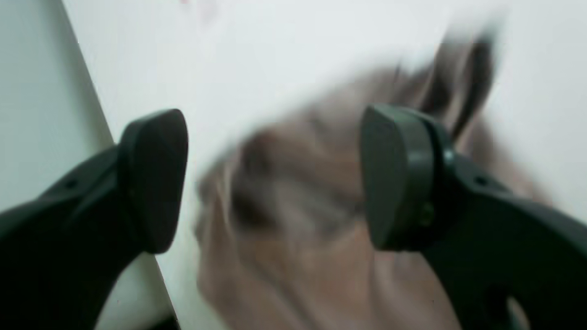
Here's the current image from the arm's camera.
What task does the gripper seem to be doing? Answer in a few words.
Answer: Handling a crumpled cloth
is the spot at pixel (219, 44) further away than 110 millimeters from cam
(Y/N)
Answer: Y
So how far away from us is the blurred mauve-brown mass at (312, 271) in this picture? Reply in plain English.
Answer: The blurred mauve-brown mass at (312, 271) appears at a camera distance of 241 millimeters.
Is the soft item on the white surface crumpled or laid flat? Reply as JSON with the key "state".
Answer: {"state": "crumpled"}
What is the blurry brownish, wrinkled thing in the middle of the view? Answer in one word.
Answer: Cloth
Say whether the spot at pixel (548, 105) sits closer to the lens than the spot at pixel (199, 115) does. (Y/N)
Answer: Y
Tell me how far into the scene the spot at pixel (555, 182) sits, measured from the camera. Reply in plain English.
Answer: The distance from the camera to the spot at pixel (555, 182) is 172 millimeters.
